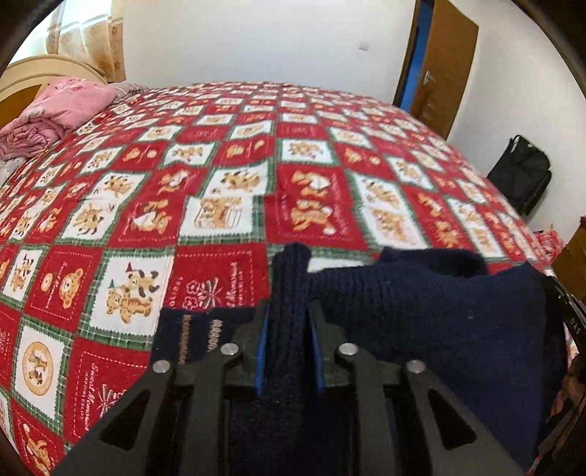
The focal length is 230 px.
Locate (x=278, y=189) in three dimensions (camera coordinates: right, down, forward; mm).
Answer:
(-9, -70, 256)

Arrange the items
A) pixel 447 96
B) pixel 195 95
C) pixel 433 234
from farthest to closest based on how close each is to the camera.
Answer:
pixel 447 96 > pixel 195 95 > pixel 433 234

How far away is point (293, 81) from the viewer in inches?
60.57

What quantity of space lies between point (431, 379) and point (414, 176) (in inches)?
15.24

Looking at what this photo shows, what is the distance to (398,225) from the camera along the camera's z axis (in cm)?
24.2

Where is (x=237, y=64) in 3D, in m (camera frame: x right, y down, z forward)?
(-0.400, -1.513, 1.332)

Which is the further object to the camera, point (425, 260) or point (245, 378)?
point (425, 260)

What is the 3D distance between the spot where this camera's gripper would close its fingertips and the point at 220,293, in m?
0.06

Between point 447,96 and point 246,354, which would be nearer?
point 246,354

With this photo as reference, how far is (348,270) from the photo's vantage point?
0.15m

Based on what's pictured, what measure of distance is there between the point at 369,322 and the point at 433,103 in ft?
7.92

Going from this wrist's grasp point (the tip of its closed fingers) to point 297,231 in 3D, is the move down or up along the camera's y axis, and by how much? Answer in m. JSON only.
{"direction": "up", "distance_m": 0.052}

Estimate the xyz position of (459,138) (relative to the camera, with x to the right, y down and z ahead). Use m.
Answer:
(2.030, -1.311, 1.792)

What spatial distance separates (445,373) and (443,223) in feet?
0.77

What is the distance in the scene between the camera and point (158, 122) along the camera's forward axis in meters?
0.42

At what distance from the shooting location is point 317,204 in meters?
0.24

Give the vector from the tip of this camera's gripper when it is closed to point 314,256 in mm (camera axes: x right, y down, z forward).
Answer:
(25, -29, 64)

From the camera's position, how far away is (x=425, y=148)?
49.4 centimetres

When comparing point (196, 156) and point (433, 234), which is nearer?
point (433, 234)

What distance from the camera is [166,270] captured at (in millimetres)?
174

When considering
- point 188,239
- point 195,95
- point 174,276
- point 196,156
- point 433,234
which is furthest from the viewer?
point 195,95

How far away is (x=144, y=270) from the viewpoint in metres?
0.17

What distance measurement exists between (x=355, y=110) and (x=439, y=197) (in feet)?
1.72

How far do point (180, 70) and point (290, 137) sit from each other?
1749 mm

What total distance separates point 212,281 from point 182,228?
2.94 inches

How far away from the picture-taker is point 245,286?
17.0cm

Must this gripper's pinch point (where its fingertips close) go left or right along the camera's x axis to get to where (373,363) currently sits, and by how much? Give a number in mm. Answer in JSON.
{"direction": "right", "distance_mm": 30}
